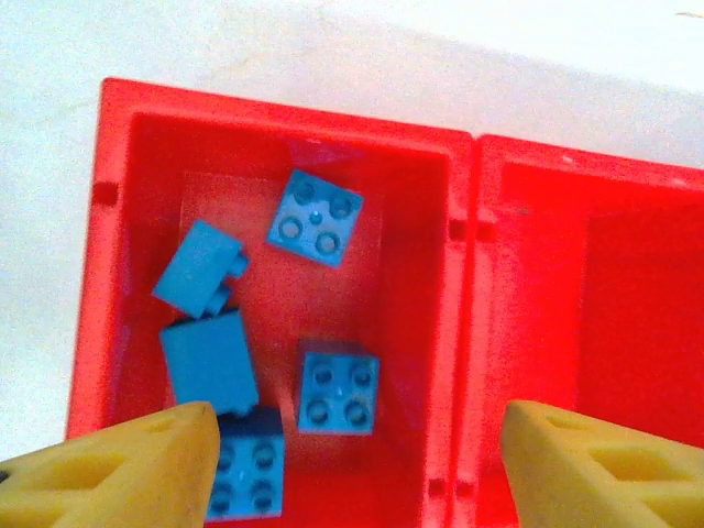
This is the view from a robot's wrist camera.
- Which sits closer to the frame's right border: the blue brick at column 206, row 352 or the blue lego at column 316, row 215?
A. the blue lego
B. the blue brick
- A
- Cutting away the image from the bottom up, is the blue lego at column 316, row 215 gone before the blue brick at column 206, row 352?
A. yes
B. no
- B
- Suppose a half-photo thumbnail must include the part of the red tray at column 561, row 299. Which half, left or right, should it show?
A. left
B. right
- B
